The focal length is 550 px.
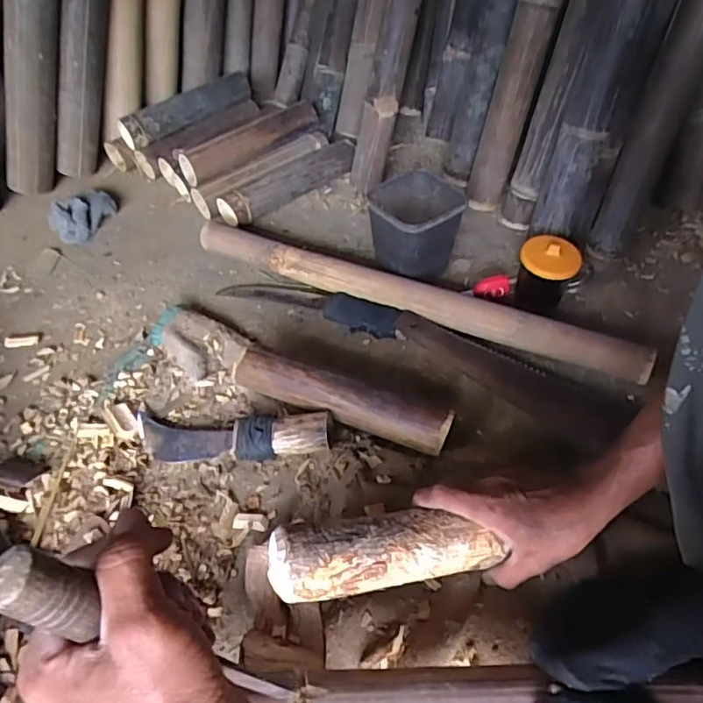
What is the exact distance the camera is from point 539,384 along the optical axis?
0.693 metres

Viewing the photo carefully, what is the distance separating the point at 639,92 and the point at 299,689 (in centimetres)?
79.1

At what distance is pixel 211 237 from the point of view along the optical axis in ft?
2.780

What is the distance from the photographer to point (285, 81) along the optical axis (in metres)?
1.129

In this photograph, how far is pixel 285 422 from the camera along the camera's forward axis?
0.623 meters

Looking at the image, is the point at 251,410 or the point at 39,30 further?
the point at 39,30

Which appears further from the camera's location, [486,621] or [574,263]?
[574,263]

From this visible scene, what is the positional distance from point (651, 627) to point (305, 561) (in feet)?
0.908

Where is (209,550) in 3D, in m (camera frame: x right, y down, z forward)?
(-0.146, 0.205, 0.569)

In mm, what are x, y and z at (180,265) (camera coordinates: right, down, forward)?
(-271, -136, 869)

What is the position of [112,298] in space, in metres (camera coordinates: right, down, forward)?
(-0.355, -0.079, 0.818)

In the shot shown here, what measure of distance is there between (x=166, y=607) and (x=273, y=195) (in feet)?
2.547

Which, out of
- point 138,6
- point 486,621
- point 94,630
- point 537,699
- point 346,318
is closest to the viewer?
point 94,630

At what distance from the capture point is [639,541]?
0.560 metres

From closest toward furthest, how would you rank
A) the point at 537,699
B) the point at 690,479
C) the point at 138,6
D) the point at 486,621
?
1. the point at 690,479
2. the point at 537,699
3. the point at 486,621
4. the point at 138,6

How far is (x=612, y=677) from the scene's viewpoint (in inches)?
16.07

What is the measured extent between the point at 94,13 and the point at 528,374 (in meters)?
0.864

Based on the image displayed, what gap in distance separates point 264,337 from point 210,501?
0.253 m

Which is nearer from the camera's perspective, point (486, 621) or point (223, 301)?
point (486, 621)

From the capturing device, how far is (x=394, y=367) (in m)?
0.729

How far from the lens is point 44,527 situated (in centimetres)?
59.1

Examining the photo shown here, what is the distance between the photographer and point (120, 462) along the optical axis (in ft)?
2.084

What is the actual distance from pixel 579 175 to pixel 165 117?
0.713 meters
